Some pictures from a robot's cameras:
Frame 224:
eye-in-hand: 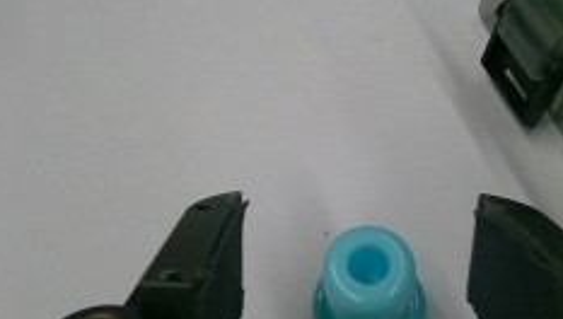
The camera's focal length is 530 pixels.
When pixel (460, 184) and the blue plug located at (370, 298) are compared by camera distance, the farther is pixel (460, 184).
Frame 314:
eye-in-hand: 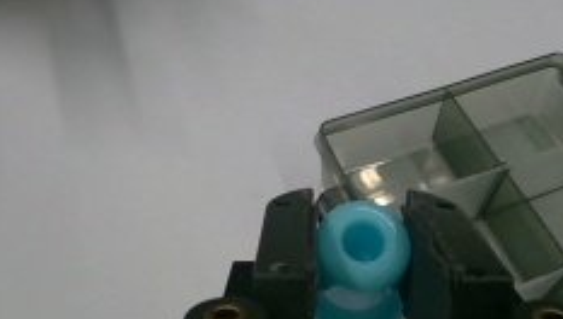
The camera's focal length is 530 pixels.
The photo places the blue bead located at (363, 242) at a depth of 8 cm.
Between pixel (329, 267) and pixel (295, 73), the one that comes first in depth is pixel (329, 267).
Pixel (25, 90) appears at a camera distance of 32 cm.
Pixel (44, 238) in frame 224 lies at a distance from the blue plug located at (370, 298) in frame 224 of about 10 cm.
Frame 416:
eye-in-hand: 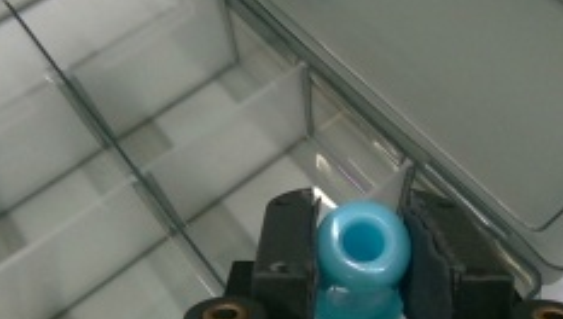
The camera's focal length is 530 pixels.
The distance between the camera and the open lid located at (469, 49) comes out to 22 cm.
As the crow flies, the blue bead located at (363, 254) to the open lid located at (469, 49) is 16 cm.
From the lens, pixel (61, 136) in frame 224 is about 17 cm away.
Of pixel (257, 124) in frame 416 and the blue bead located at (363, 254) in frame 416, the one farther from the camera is pixel (257, 124) in frame 416.
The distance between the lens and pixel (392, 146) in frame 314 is 26 cm.
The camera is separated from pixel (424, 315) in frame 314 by 8 cm.
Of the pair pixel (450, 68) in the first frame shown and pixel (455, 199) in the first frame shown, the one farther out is pixel (450, 68) in the first frame shown.
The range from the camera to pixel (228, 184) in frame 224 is 16 cm.
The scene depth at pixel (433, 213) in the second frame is 8 cm.
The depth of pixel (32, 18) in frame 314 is 36 cm.
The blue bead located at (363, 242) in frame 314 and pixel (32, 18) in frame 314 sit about 34 cm from each other.
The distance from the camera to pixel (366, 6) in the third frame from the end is 19 cm.
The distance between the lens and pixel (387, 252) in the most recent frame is 8 cm.
